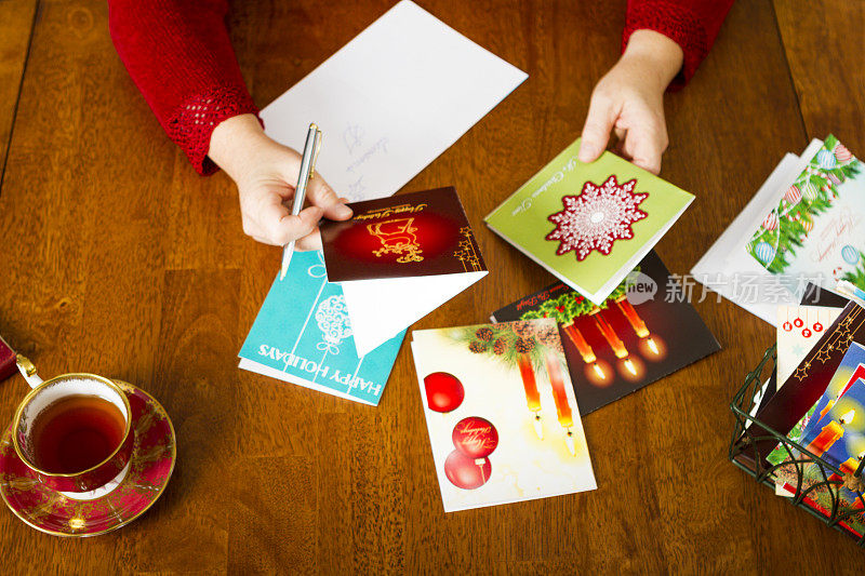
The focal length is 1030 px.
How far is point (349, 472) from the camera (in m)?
0.791
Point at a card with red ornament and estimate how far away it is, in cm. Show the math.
Position in the image: (501, 414)
Edge pixels: (464, 327), (537, 496)
Apparent size = √((537 − 464)² + (496 − 327)²) = 184 px
Actual size ≈ 14.4 cm
Depth = focal length × actual size / apparent size = 1030 × 14.4 / 184 = 80.6 cm
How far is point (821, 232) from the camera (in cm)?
84.1
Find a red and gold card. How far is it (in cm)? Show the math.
Position in the image: (399, 260)
Edge pixels: (345, 302), (464, 211)
Apparent size = √((464 − 345)² + (302 − 211)²) = 150 px
Actual size ≈ 11.4 cm
Depth = focal length × actual size / apparent size = 1030 × 11.4 / 150 = 78.3 cm
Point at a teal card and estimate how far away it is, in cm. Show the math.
Position in the image: (315, 336)
Edge pixels: (269, 293), (380, 399)
Apparent size = √((380 − 269)² + (399 − 293)²) = 153 px
Actual size ≈ 12.3 cm
Depth = focal length × actual size / apparent size = 1030 × 12.3 / 153 = 82.8 cm
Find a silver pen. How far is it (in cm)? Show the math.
Position in the image: (302, 186)
Edge pixels: (281, 279), (316, 125)
Apparent size = √((316 − 281)² + (279 − 125)²) = 158 px
Actual size ≈ 12.4 cm
Depth = focal length × actual size / apparent size = 1030 × 12.4 / 158 = 80.8 cm
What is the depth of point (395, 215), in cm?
80.4
